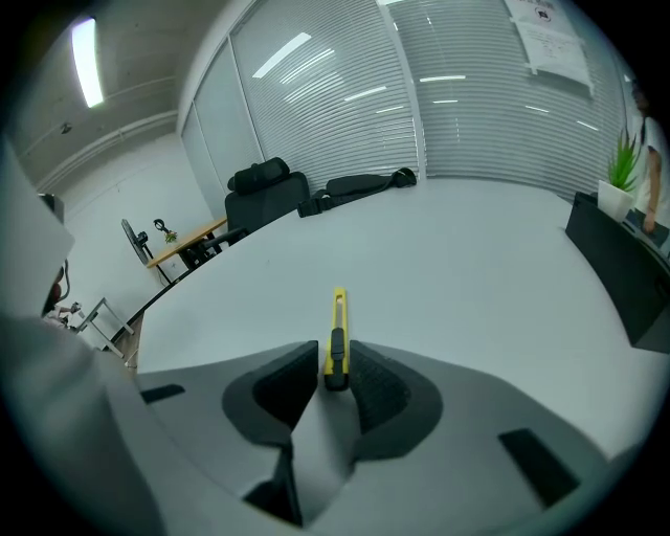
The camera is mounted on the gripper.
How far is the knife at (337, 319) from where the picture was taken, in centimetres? The knife at (337, 319) is at a depth of 14.1 centimetres.
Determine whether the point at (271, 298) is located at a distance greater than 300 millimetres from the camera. no
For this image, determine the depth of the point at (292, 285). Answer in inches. The depth of the point at (292, 285) is 7.9 inches.
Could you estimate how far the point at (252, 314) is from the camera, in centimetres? The depth of the point at (252, 314) is 17.2 centimetres.
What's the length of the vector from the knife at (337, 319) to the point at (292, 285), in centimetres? The knife at (337, 319) and the point at (292, 285) are 8.7 centimetres apart.
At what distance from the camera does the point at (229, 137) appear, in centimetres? From the lens, the point at (229, 137) is about 105.2 centimetres away.
